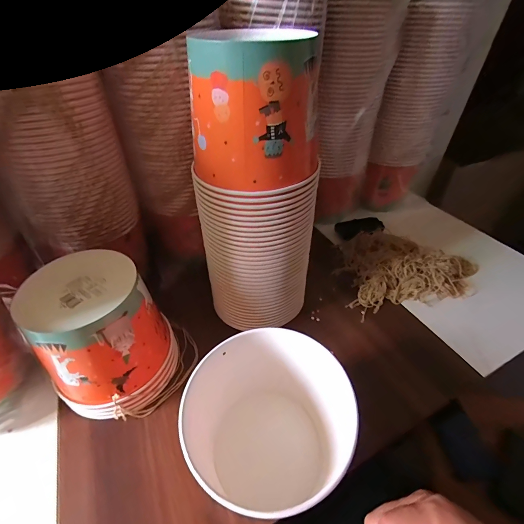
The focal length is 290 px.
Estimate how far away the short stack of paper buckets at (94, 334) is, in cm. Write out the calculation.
Endpoints: (51, 261), (139, 408)
Physical size ~ 22.9 cm
Size in pixels = sqrt((139 - 51)**2 + (408 - 261)**2) = 171 px
Depth = focal length * physical size / size in pixels = 290 * 22.9 / 171 = 38.8 cm
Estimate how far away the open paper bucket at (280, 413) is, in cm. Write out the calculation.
Endpoints: (268, 327), (268, 519)
Physical size ~ 21.4 cm
Size in pixels = 519 - 327 = 192 px
Depth = focal length * physical size / size in pixels = 290 * 21.4 / 192 = 32.3 cm
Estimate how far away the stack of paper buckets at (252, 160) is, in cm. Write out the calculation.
Endpoints: (252, 28), (252, 328)
Physical size ~ 40.5 cm
Size in pixels = 328 - 28 = 300 px
Depth = focal length * physical size / size in pixels = 290 * 40.5 / 300 = 39.1 cm
